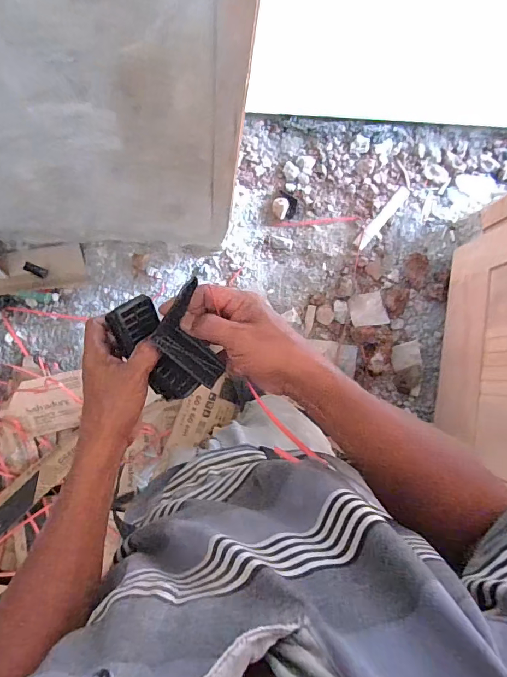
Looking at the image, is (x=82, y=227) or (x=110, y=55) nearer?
(x=110, y=55)

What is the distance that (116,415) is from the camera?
378 mm

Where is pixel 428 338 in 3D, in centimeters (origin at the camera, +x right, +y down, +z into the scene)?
(58.4, -0.1, 139.7)

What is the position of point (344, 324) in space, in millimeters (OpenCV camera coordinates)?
(295, -45, 1355)

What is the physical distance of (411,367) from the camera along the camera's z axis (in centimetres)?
138.2

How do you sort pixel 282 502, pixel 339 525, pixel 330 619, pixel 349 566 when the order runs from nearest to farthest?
pixel 330 619
pixel 349 566
pixel 339 525
pixel 282 502

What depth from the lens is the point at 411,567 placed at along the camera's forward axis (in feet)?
0.770

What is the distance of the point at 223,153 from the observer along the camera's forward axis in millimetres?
760

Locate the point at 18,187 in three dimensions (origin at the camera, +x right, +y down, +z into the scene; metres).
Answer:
(-0.492, -0.317, 0.877)

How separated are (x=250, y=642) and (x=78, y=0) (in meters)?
0.577

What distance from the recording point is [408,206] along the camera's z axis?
4.627 feet

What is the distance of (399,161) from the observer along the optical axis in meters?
1.415

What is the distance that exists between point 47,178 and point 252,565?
824 millimetres

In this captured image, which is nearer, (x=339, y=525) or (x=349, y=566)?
(x=349, y=566)

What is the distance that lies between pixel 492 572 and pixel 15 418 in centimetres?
123.8

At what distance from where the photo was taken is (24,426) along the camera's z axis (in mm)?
1209

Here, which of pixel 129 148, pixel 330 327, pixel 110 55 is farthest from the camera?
pixel 330 327

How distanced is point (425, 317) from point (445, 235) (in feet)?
0.911

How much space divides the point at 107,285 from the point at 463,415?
3.579 feet

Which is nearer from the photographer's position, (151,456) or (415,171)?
(151,456)

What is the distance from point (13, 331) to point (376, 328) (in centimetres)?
110.8

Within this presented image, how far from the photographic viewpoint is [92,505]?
1.207ft

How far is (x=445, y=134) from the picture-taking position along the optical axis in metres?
1.420
